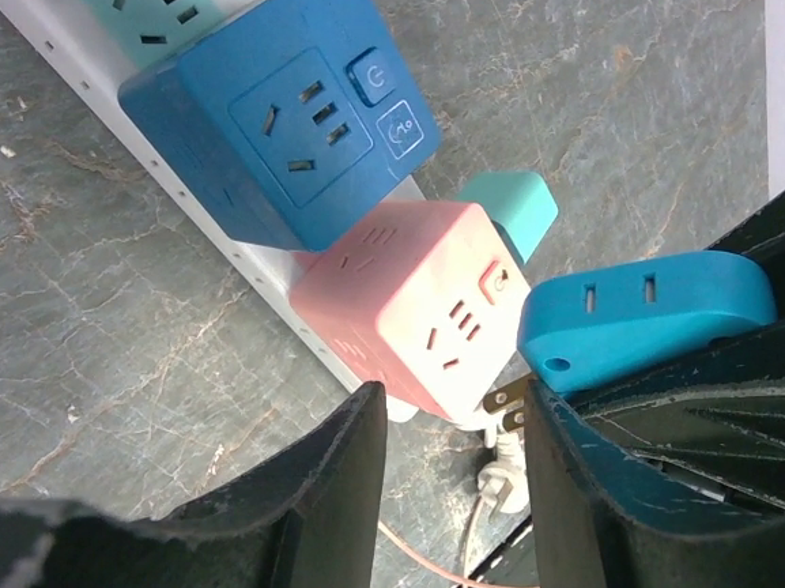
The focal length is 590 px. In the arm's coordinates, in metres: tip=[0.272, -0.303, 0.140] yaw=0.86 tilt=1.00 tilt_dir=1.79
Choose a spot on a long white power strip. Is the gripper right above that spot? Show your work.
Long white power strip: pixel (53, 19)
Where the gripper would land: (240, 333)
Error right in the image ≈ -0.062 m
Error up in the image ≈ 0.100 m
Image right, in the arm's axes = (cos(yaw), sin(yaw)) = (cos(0.86), sin(0.86)) = (0.652, 0.758)
Image up, in the arm's axes = (-sin(yaw), cos(yaw)) = (-0.758, 0.652)
Move = error right × image right + error up × image up = -0.062 × (0.652, 0.758) + 0.100 × (-0.758, 0.652) = (-0.116, 0.018) m
New position = tip + move = (0.272, -0.303) + (-0.116, 0.018) = (0.156, -0.285) m
Length of the move = √((-0.116)² + 0.018²) = 0.117 m
Lined up (within 0.02 m)? 0.117 ≥ 0.02, so no
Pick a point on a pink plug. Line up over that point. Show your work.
Pink plug: pixel (410, 296)
Where the gripper would land: (240, 333)
Error right in the image ≈ 0.019 m
Error up in the image ≈ 0.021 m
Image right, in the arm's axes = (cos(yaw), sin(yaw)) = (cos(0.86), sin(0.86)) = (0.652, 0.758)
Image up, in the arm's axes = (-sin(yaw), cos(yaw)) = (-0.758, 0.652)
Move = error right × image right + error up × image up = 0.019 × (0.652, 0.758) + 0.021 × (-0.758, 0.652) = (-0.004, 0.028) m
New position = tip + move = (0.272, -0.303) + (-0.004, 0.028) = (0.268, -0.275) m
Length of the move = √((-0.004)² + 0.028²) = 0.028 m
Lined up before moving (within 0.02 m)? 0.028 ≥ 0.02, so no
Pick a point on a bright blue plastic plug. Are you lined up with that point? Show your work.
Bright blue plastic plug: pixel (614, 319)
Where the gripper would land: (240, 333)
Error right in the image ≈ 0.007 m
Error up in the image ≈ 0.023 m
Image right, in the arm's axes = (cos(yaw), sin(yaw)) = (cos(0.86), sin(0.86)) = (0.652, 0.758)
Image up, in the arm's axes = (-sin(yaw), cos(yaw)) = (-0.758, 0.652)
Move = error right × image right + error up × image up = 0.007 × (0.652, 0.758) + 0.023 × (-0.758, 0.652) = (-0.013, 0.020) m
New position = tip + move = (0.272, -0.303) + (-0.013, 0.020) = (0.259, -0.283) m
Length of the move = √((-0.013)² + 0.020²) = 0.024 m
Lined up (within 0.02 m)? 0.024 ≥ 0.02, so no
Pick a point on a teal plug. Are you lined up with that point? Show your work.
Teal plug: pixel (513, 196)
Where the gripper would land: (240, 333)
Error right in the image ≈ 0.086 m
Error up in the image ≈ 0.055 m
Image right, in the arm's axes = (cos(yaw), sin(yaw)) = (cos(0.86), sin(0.86)) = (0.652, 0.758)
Image up, in the arm's axes = (-sin(yaw), cos(yaw)) = (-0.758, 0.652)
Move = error right × image right + error up × image up = 0.086 × (0.652, 0.758) + 0.055 × (-0.758, 0.652) = (0.014, 0.101) m
New position = tip + move = (0.272, -0.303) + (0.014, 0.101) = (0.286, -0.202) m
Length of the move = √(0.014² + 0.101²) = 0.102 m
Lined up (within 0.02 m)? 0.102 ≥ 0.02, so no
